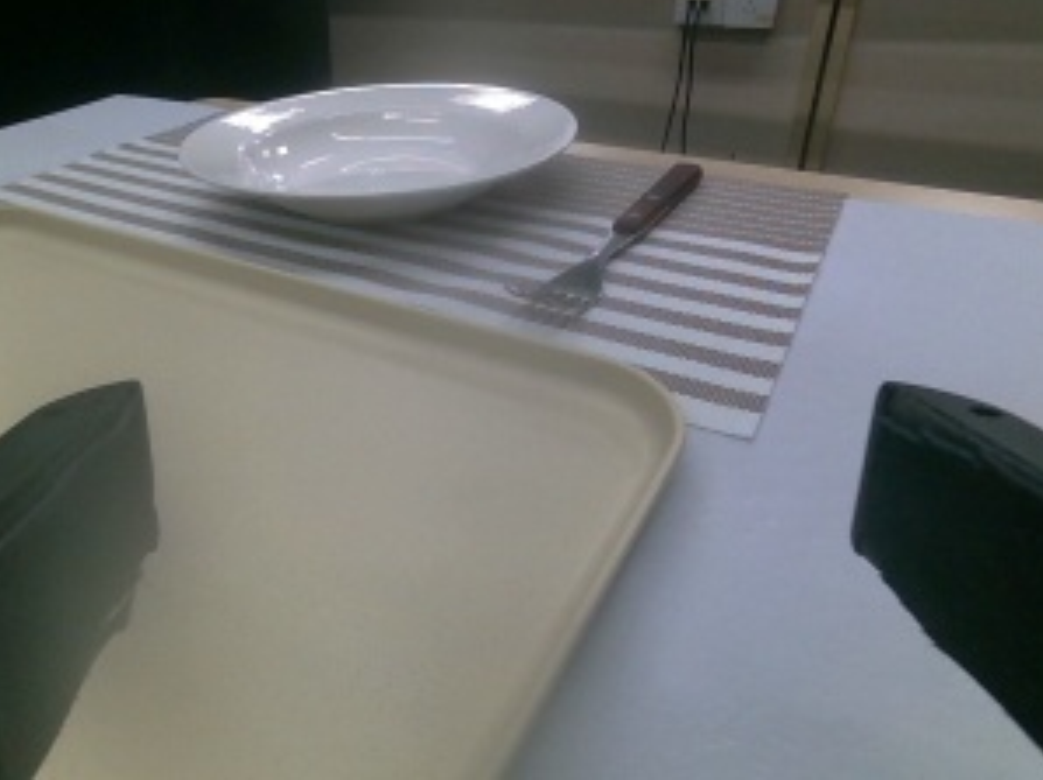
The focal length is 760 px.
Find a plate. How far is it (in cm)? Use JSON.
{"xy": [358, 155], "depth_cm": 46.0}
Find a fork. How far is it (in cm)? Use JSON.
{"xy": [561, 299], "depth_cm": 30.6}
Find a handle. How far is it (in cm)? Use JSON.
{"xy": [673, 187], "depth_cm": 38.6}
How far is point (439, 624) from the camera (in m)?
0.171
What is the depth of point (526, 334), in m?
0.283
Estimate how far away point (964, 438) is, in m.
0.077
